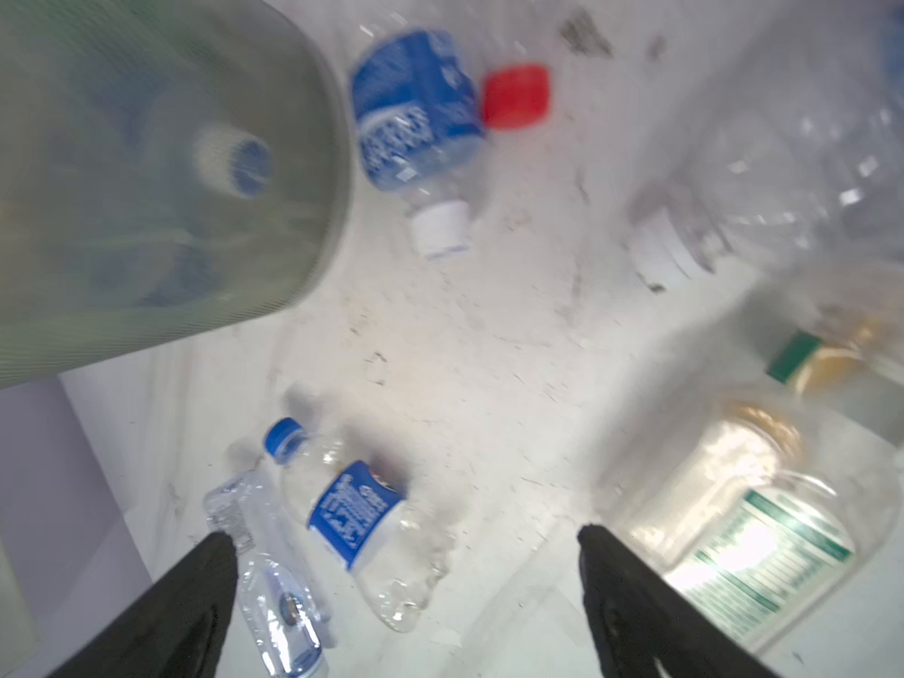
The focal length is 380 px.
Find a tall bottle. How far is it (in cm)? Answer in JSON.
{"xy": [411, 86], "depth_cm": 17.0}
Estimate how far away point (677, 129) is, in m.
0.17
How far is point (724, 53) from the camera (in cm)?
16.0
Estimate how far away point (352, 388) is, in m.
0.30
